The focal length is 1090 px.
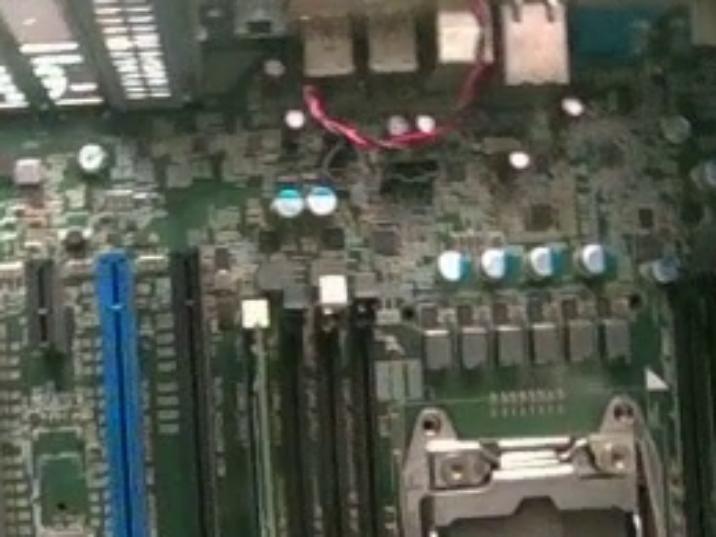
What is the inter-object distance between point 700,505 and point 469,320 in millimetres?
85

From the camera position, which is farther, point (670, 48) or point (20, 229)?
point (670, 48)

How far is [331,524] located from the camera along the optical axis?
1.001 feet

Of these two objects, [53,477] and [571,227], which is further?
[571,227]

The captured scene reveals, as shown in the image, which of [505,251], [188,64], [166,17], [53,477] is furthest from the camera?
[505,251]

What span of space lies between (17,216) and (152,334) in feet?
0.170

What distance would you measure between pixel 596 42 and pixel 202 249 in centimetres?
12.9

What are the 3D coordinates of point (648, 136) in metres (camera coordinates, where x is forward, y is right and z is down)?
(0.331, 0.084, -0.038)

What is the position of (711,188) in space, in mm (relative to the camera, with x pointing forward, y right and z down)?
(331, 103, -23)

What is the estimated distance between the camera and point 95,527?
300 mm

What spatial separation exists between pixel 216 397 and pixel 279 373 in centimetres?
2.0

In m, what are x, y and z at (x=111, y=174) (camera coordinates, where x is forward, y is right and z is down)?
(0.312, -0.071, -0.027)

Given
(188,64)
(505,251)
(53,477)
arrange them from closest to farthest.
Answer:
(188,64), (53,477), (505,251)

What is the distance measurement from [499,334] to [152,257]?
101 millimetres

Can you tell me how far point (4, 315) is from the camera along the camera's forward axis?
30.4 cm

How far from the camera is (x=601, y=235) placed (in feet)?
1.070

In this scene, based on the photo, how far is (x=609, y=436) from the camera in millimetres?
315

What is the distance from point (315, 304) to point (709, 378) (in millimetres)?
117

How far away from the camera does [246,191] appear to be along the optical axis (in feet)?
1.037

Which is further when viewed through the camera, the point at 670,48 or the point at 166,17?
the point at 670,48

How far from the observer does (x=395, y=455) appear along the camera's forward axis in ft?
1.019

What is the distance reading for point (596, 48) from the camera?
0.329 metres

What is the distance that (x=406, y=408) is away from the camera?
314mm
